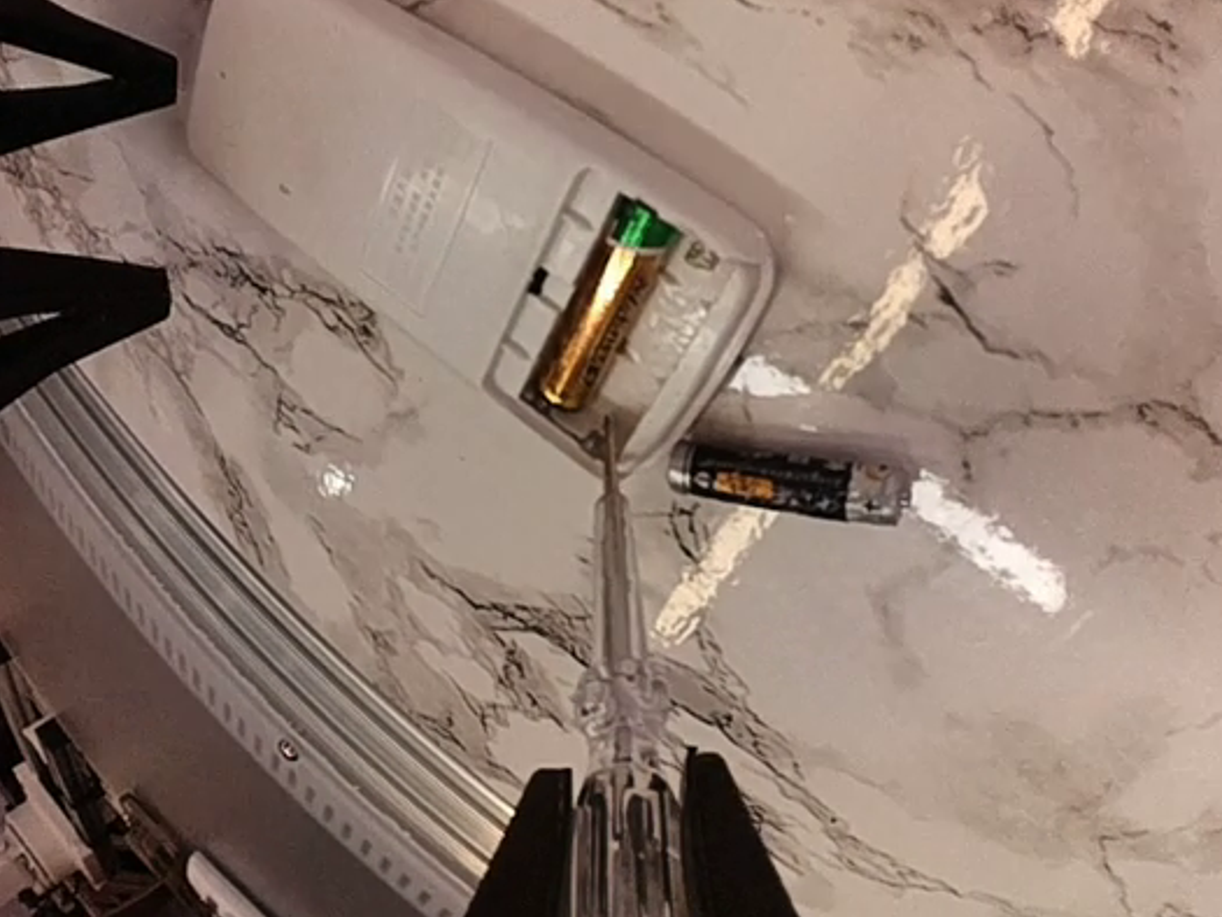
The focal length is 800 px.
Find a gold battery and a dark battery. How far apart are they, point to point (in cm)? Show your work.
Gold battery: pixel (620, 278), depth ≈ 12.7 cm
Dark battery: pixel (848, 489), depth ≈ 12.7 cm
Gap across the image ≈ 5.1 cm
Depth gap = 12.7 − 12.7 = 0.0 cm
Distance = √(gap across the image² + depth gap²) = √(5.1² + 0.0²) = 5.1 cm
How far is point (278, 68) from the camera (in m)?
0.144
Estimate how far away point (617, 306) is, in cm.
13.1
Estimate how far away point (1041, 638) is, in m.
0.126
